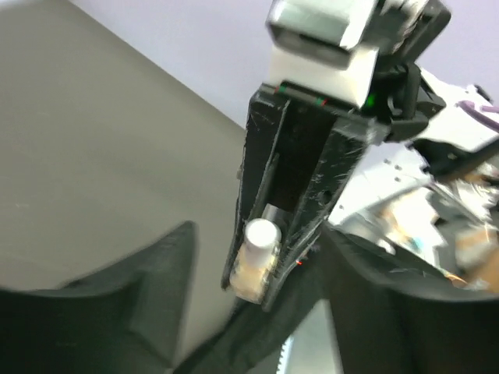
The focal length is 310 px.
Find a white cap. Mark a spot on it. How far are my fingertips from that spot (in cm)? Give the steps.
Where the fingertips would meet: at (255, 226), depth ≈ 14.9 cm
White cap: at (262, 234), depth ≈ 14.7 cm
Forward = object depth − fingertip depth = 14.7 − 14.9 = -0.2 cm
Right of the fingertips ≈ 0.3 cm
Down from the fingertips ≈ 0.3 cm
Straight-line distance = √(forward² + right² + down²) = √((-0.2)² + 0.3² + 0.3²) = 0.5 cm
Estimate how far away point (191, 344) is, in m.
0.475
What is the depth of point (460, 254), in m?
2.680
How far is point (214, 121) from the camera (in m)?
0.780
